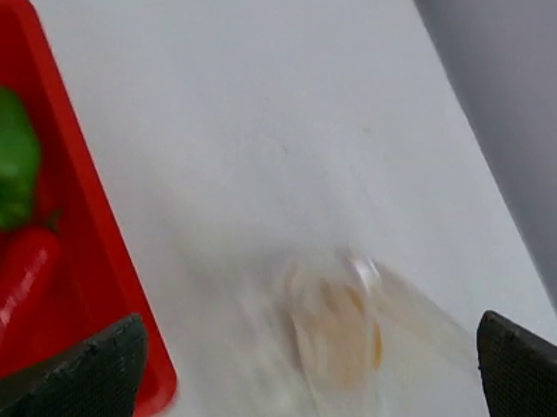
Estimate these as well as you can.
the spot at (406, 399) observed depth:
53 cm
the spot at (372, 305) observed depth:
54 cm
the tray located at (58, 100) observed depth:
37 cm
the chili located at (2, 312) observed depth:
36 cm
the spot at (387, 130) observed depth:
64 cm
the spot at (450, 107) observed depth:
71 cm
